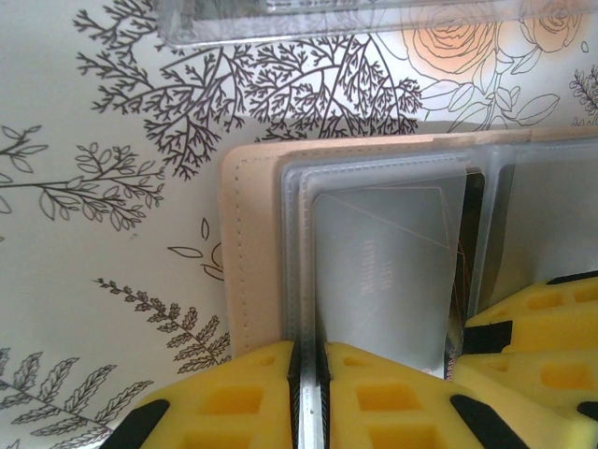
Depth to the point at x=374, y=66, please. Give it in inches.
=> 3.6 in.
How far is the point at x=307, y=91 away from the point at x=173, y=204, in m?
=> 0.041 m.
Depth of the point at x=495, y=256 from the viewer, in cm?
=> 11.5 cm.
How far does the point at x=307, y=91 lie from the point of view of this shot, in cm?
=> 8.7 cm.
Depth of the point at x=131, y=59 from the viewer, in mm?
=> 71 mm.
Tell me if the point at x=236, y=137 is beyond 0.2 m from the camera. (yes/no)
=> No.
